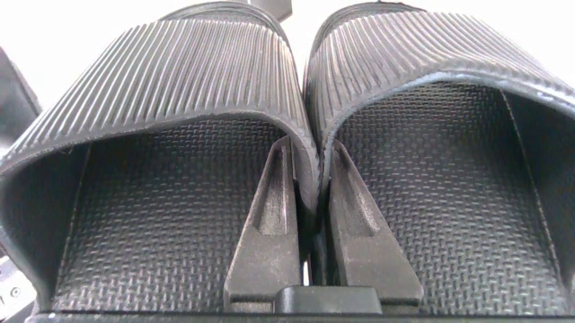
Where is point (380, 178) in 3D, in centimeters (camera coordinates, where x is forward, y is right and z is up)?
(12.3, 4.0, -0.8)

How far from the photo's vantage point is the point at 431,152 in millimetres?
131

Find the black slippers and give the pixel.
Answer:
(207, 117)

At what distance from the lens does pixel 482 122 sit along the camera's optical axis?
0.137 meters

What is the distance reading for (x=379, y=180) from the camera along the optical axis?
123 mm

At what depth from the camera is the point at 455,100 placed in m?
0.142

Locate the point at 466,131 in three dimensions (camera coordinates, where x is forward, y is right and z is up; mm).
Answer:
(135, 84, 14)

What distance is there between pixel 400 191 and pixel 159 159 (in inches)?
4.01

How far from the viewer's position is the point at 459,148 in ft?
0.431

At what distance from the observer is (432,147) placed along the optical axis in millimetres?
132

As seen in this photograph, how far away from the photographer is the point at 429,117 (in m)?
0.138

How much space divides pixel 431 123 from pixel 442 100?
0.015 m

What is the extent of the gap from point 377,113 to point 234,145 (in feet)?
0.222

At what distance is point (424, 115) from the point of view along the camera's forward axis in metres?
0.139
